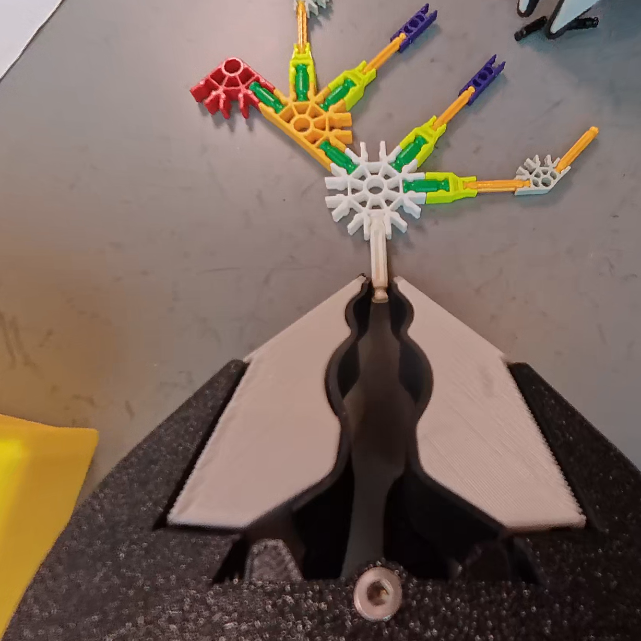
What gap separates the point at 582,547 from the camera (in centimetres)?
5.5

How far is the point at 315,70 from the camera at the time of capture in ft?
0.582

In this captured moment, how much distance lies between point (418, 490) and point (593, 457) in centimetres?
3.2

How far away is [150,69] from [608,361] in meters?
0.213

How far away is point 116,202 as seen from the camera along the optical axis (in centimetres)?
17.7

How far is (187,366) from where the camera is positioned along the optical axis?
0.159 metres

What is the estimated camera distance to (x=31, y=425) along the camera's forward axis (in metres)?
0.155

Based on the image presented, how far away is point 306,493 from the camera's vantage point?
0.069 m

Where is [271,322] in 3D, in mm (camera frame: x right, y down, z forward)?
(-16, 1, 158)

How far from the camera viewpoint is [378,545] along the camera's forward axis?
0.445ft

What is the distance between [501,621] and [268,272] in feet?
0.438

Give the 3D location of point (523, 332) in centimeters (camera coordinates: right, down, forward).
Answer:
(7.4, 0.4, 14.2)

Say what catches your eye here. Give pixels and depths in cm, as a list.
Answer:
- white rod [380, 260]: 15.0 cm

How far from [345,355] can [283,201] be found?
8.8 centimetres

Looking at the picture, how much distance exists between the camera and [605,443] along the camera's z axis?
0.069 meters
